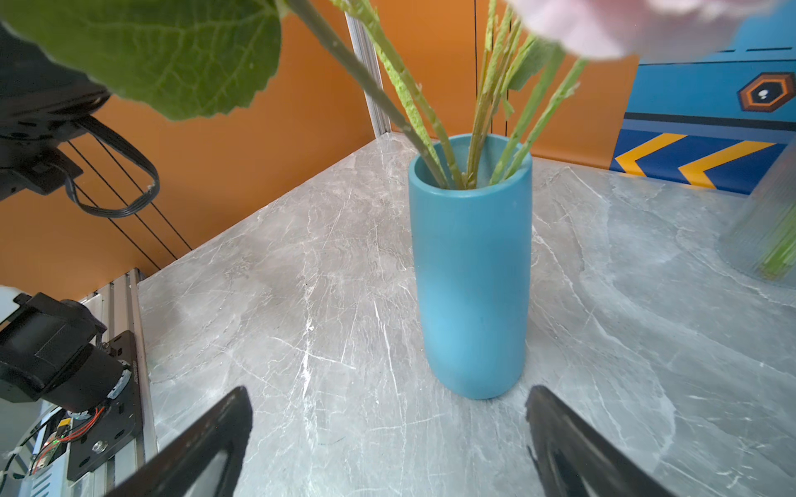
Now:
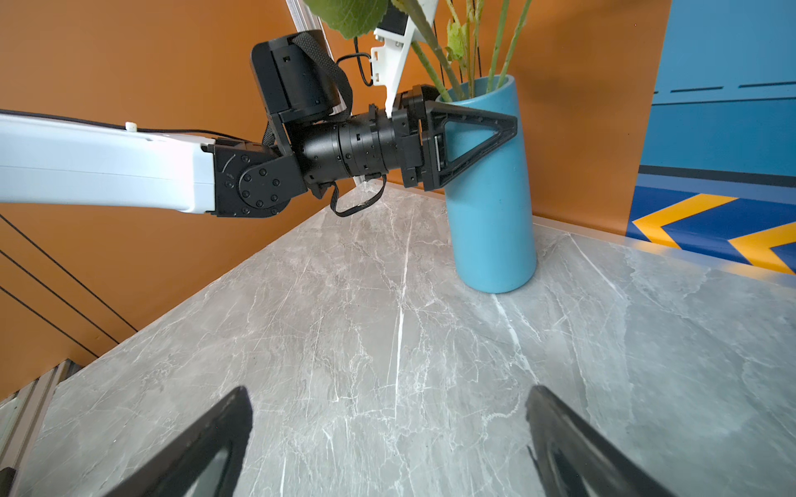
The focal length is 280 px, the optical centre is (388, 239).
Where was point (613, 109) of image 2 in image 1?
[611, 68]
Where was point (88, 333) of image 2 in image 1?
[154, 247]
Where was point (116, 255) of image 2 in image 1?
[179, 178]
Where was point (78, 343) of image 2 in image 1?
[146, 255]
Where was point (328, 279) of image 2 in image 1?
[373, 202]
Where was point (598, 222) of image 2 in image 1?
[590, 160]
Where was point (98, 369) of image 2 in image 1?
[174, 271]
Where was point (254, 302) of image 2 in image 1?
[310, 220]
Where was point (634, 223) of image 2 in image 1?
[616, 159]
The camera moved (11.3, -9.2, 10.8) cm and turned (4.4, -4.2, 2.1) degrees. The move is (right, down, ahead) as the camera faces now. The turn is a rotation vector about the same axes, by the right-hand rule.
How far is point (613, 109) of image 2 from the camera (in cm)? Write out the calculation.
Same point in image 1: (611, 68)
Lens distortion: small, but non-square pixels can throw off triangulation
Estimated depth: about 32.1 cm
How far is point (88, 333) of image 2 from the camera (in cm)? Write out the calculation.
Same point in image 1: (154, 247)
Lens distortion: small
Corrected for the turn = (154, 247) rotated by (-4.4, 4.2, -2.1) degrees = (186, 275)
Parallax in x = 186 - 88 = 98 px
Pixels from centre = 186 - 388 = -202 px
Depth = (focal length * move right - pixels from centre * move ahead) / parallax = (280 * 11.3 - (-202) * 10.8) / 98 = (3164 - (-2181.6)) / 98 = 5345.6 / 98 = 54.5 cm
